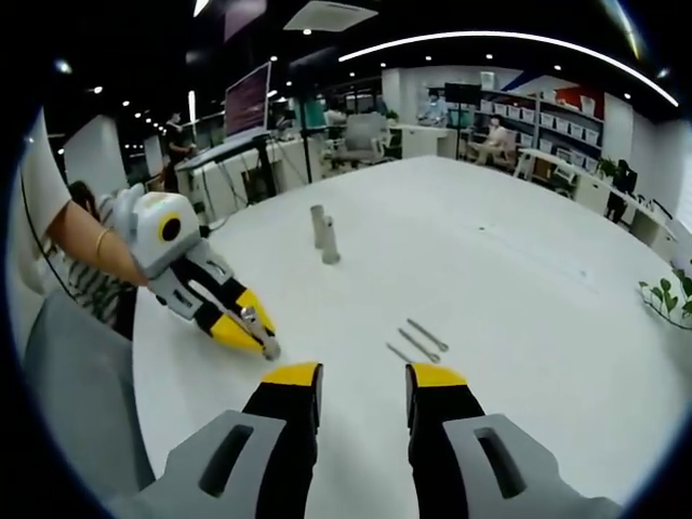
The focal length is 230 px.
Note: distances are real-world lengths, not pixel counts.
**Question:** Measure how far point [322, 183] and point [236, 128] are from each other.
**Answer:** About 0.41 metres.

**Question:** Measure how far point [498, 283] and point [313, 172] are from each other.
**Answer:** About 2.14 metres.

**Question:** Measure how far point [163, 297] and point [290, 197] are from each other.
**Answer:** About 0.46 metres.

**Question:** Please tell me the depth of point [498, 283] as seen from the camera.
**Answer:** About 0.26 metres.

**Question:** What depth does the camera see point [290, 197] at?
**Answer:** About 0.57 metres.

